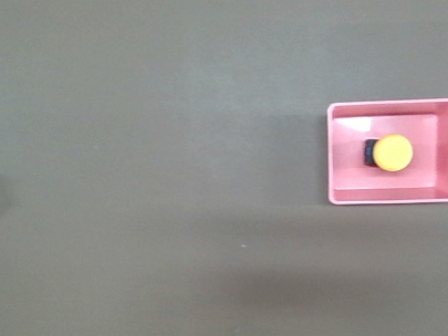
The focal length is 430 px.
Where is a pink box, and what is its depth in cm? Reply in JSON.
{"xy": [445, 154], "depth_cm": 49.8}
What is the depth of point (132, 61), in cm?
53.5
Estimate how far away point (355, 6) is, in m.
0.506
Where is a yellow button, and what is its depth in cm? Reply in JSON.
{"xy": [392, 151], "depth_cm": 44.8}
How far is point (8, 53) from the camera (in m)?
0.546
